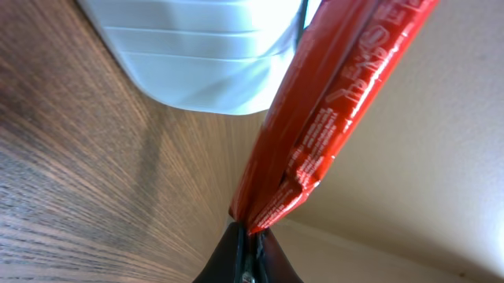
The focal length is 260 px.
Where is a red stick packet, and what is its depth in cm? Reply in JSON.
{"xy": [359, 34], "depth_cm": 6.1}
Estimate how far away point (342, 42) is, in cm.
6.3
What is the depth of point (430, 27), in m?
0.212
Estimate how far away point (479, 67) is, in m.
0.223
